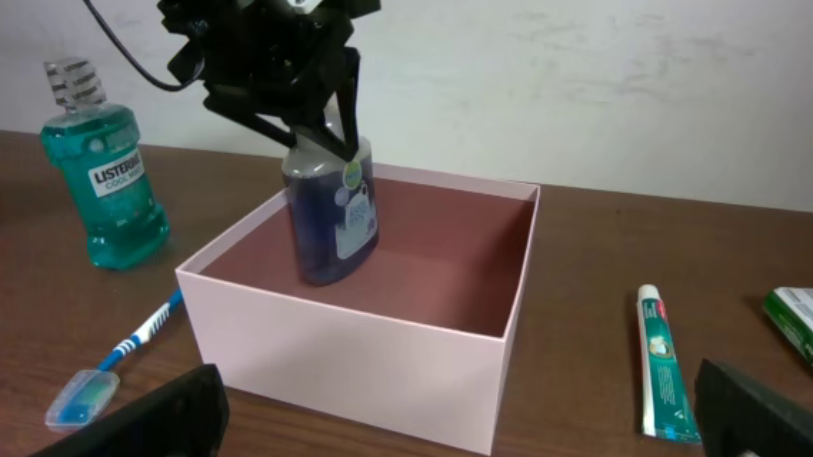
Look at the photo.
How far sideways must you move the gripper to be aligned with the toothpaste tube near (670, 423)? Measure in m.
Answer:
0.14 right
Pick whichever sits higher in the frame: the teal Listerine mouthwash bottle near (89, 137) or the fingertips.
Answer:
the teal Listerine mouthwash bottle near (89, 137)
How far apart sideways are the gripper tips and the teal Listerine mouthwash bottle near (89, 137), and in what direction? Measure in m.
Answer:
0.29 left
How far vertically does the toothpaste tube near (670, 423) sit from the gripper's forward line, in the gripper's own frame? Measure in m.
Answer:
0.16 down
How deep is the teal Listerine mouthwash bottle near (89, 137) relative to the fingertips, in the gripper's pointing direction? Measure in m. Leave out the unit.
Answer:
0.28
